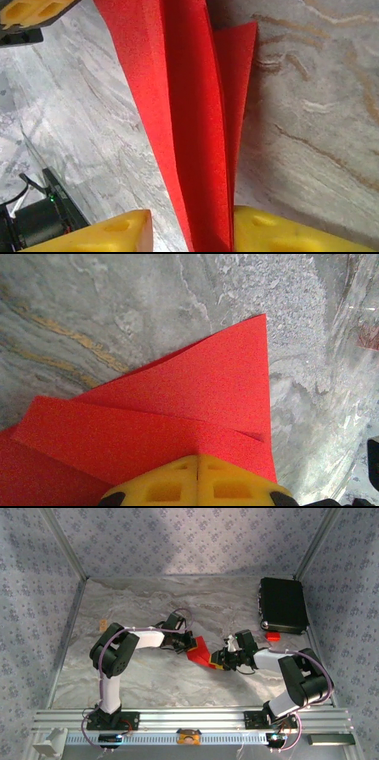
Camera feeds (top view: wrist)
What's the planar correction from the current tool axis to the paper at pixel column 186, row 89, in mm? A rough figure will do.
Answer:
Shift it 1 mm to the left and 34 mm up.
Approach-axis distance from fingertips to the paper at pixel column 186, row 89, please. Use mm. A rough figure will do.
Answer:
That'd be 17 mm.
